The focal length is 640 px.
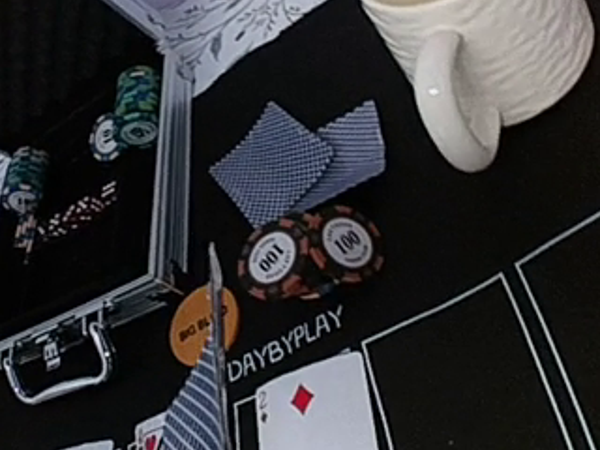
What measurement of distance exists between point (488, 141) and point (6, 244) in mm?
396

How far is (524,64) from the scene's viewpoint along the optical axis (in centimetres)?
26.1

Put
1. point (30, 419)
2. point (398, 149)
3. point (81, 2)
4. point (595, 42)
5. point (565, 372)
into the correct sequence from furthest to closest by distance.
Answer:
point (81, 2) → point (30, 419) → point (398, 149) → point (595, 42) → point (565, 372)

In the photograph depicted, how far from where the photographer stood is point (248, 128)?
1.344 ft

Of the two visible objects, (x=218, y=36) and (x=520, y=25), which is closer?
(x=520, y=25)

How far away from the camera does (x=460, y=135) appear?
0.250 m

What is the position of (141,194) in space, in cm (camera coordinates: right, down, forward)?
(-10.7, -2.1, 42.5)

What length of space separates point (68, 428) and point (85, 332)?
66 mm

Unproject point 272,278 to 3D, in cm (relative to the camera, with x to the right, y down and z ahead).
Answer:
(-1.3, 2.5, 29.7)

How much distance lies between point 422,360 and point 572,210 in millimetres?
90

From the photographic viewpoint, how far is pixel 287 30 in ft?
1.417

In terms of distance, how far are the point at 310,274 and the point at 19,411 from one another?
0.257 m

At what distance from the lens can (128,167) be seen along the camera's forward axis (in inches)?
17.96

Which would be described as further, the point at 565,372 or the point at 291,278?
the point at 291,278

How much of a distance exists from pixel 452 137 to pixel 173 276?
7.37 inches

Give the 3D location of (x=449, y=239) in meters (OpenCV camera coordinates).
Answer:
(0.068, 0.007, 0.288)

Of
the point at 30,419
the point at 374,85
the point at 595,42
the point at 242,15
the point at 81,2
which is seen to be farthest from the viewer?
the point at 242,15

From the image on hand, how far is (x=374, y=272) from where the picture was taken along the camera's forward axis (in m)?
0.303

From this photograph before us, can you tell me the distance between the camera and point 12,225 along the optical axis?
50.1 cm

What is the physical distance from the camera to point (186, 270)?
0.377 meters

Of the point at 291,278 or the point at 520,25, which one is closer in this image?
the point at 520,25

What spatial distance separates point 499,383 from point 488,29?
0.142 metres

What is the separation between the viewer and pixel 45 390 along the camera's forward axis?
1.278ft
